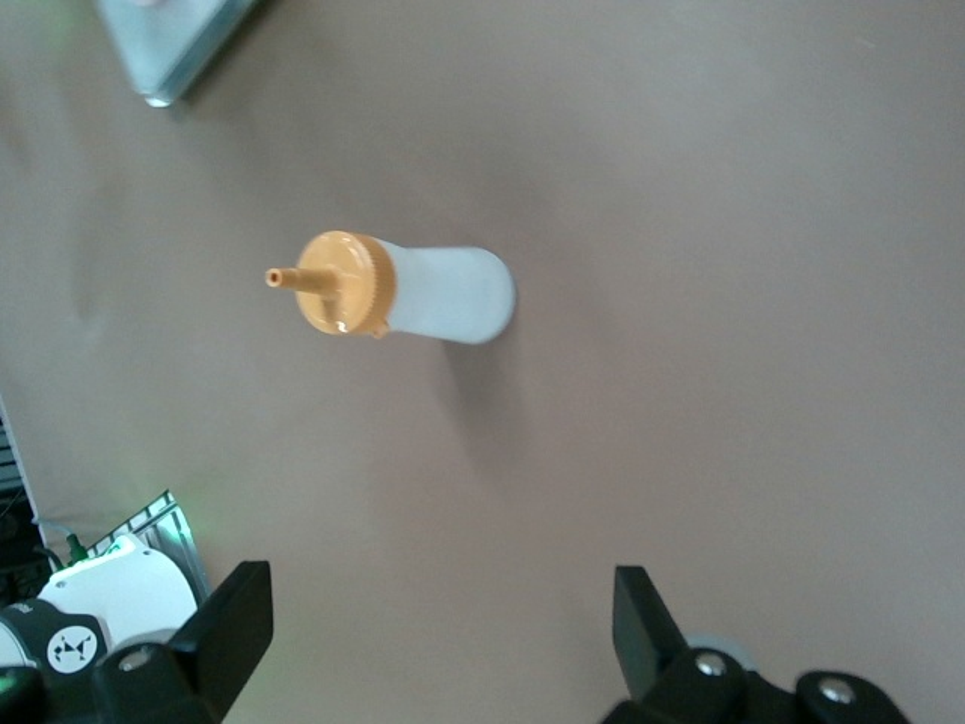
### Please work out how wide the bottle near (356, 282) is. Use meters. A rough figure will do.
0.05 m

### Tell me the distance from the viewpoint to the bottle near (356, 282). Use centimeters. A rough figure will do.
29 cm

